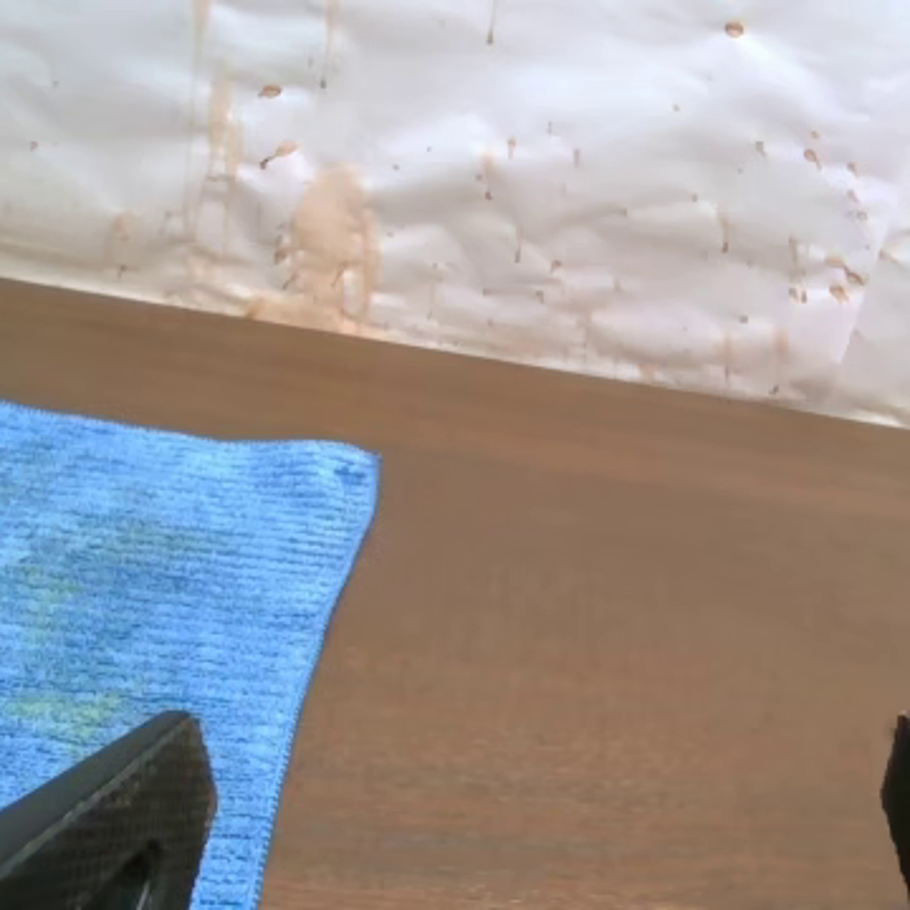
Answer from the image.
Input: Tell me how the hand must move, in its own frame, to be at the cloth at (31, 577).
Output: Left: 210 millimetres / down: 113 millimetres / forward: 185 millimetres.
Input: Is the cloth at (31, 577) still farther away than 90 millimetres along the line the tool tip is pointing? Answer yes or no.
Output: Yes.
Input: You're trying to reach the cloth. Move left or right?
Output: Left.
